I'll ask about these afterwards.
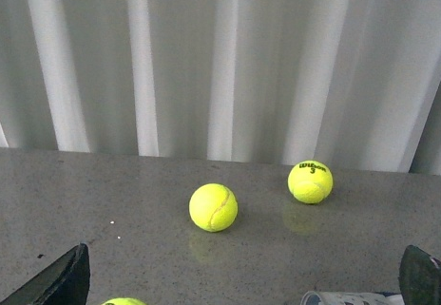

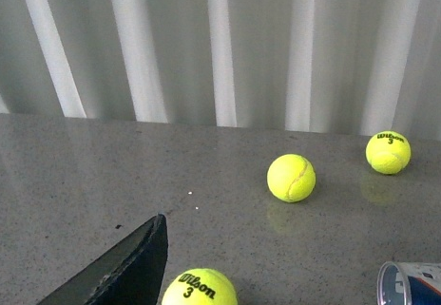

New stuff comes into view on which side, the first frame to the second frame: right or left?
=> Left.
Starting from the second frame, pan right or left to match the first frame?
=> Right.
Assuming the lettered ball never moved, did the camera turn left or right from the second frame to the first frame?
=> Right.
